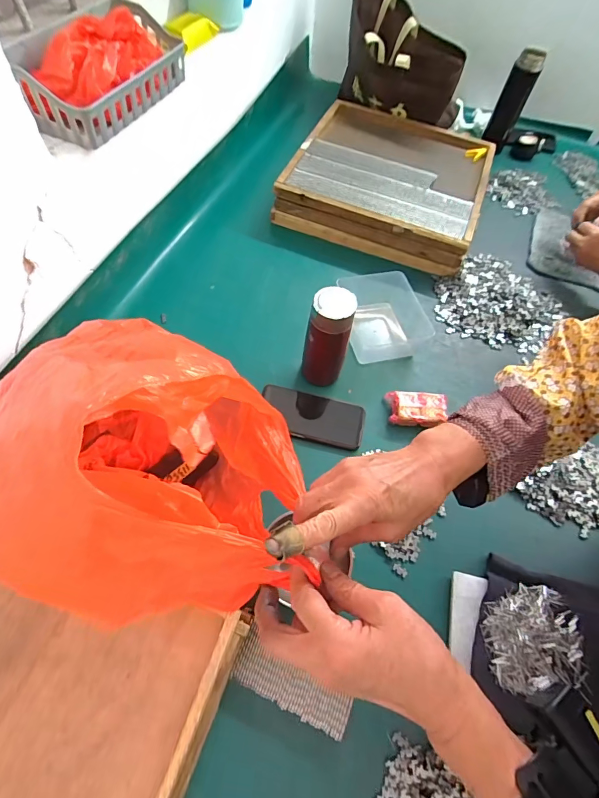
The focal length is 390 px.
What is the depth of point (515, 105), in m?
0.917
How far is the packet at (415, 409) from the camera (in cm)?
62.4
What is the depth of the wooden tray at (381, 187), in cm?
87.3
